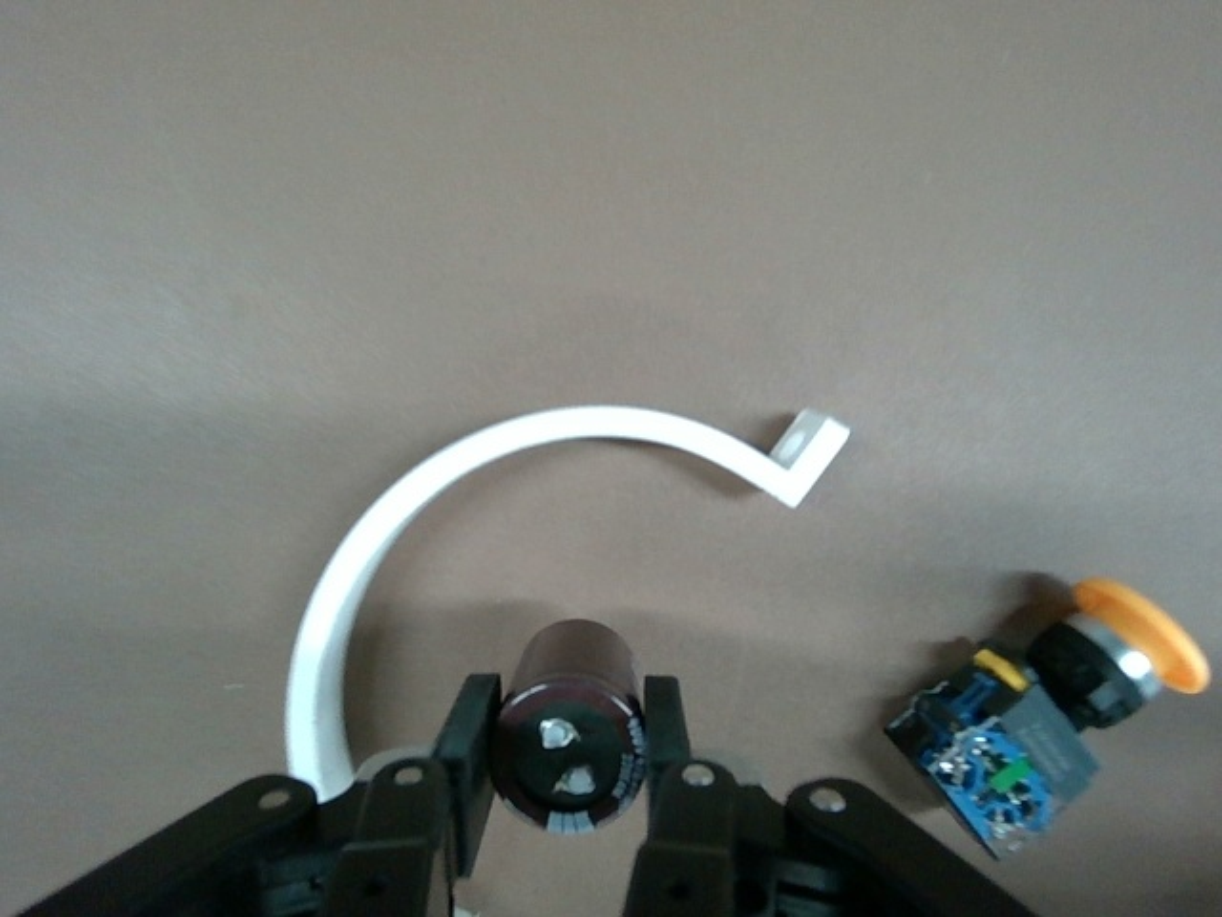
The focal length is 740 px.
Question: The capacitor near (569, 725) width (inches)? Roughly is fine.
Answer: 1 inch

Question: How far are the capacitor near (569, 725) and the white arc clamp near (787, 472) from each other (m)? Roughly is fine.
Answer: 0.09 metres

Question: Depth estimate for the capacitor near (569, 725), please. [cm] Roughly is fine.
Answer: 14 centimetres

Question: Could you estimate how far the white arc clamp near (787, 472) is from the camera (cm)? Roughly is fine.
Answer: 19 centimetres

